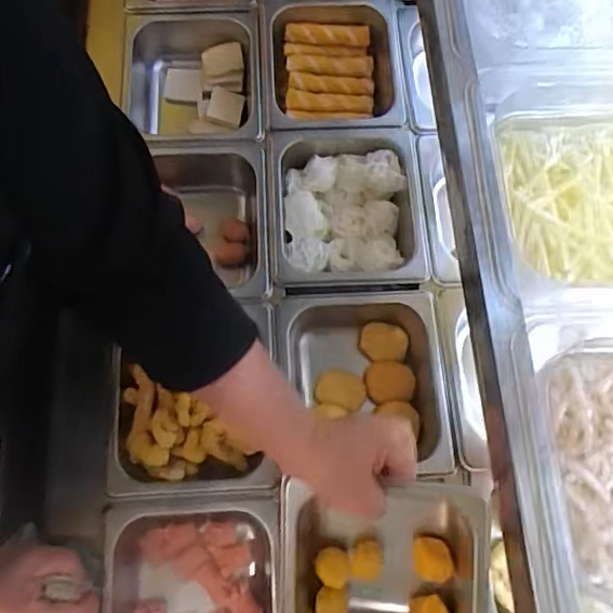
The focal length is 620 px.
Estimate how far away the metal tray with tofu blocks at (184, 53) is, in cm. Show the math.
Edge pixels: (124, 77), (259, 77)
Actual size ≈ 16.3 cm
Size in the image = 259 - 124 = 135 px
Distance from the camera = focal length * actual size / size in the image = 620 * 16.3 / 135 = 74.9 cm
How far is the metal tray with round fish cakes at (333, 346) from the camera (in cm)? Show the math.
Edge pixels: (422, 289), (422, 474)
Actual size ≈ 18.4 cm
Size in the image = 474 - 289 = 185 px
Distance from the camera = focal length * actual size / size in the image = 620 * 18.4 / 185 = 61.7 cm
